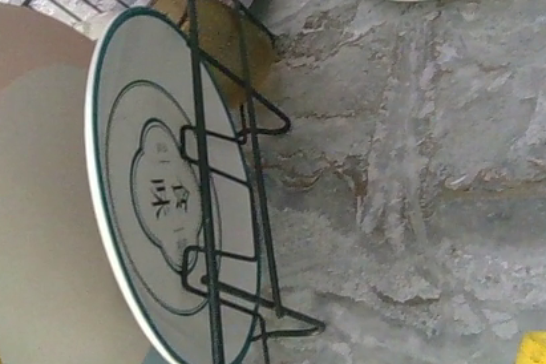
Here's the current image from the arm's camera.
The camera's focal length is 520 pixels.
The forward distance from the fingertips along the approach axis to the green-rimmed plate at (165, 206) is 17 cm.
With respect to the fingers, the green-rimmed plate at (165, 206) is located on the left.
